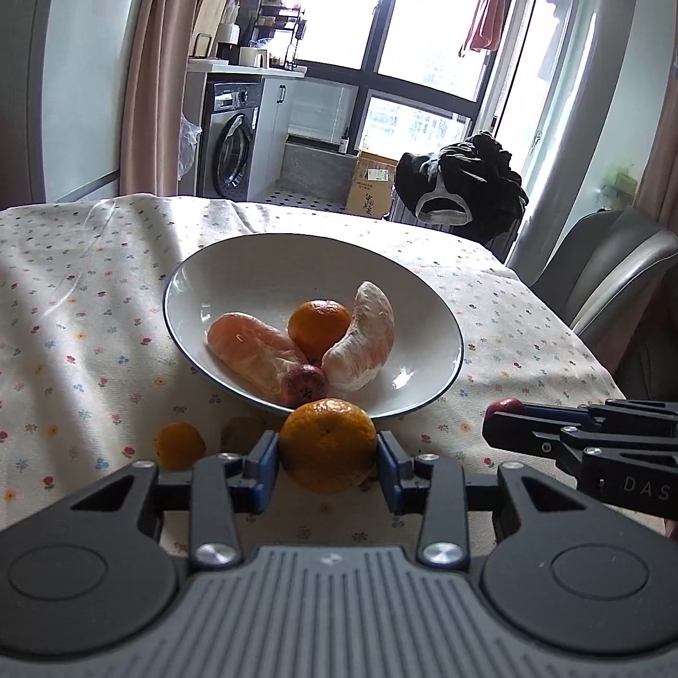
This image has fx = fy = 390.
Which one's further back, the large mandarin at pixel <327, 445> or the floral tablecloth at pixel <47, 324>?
floral tablecloth

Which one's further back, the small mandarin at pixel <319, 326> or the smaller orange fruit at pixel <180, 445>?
small mandarin

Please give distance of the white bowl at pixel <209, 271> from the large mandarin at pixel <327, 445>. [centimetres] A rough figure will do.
20

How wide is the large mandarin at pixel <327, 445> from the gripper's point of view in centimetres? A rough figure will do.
3

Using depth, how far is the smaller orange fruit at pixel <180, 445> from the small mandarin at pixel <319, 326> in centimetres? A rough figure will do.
11

